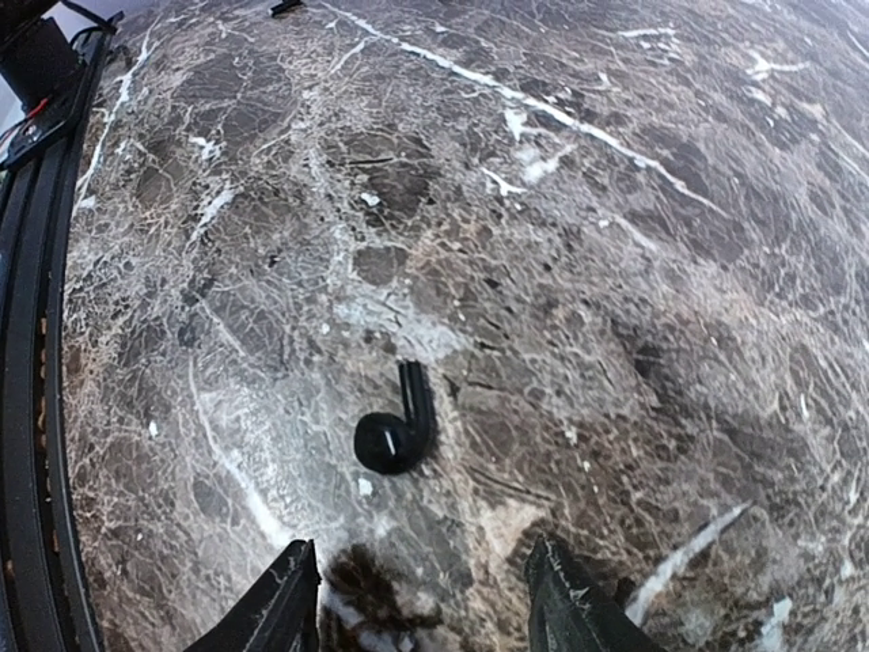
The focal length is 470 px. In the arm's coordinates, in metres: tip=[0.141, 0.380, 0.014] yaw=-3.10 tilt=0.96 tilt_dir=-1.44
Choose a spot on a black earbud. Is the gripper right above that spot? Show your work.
Black earbud: pixel (390, 444)
Going straight down, the gripper lands at: (427, 563)
Gap right in the image ≈ -0.008 m
Gap up in the image ≈ 0.027 m
Image right, in the arm's axes = (cos(yaw), sin(yaw)) = (cos(-3.10), sin(-3.10)) = (-0.999, -0.042)
Image up, in the arm's axes = (-sin(yaw), cos(yaw)) = (0.042, -0.999)
Move = gap right × image right + gap up × image up = -0.008 × (-0.999, -0.042) + 0.027 × (0.042, -0.999) = (0.009, -0.027) m
New position = tip + move = (0.141, 0.380) + (0.009, -0.027) = (0.150, 0.353) m
Length of the move = √(0.009² + (-0.027)²) = 0.028 m
Lined up (within 0.02 m)? 0.028 ≥ 0.02, so no
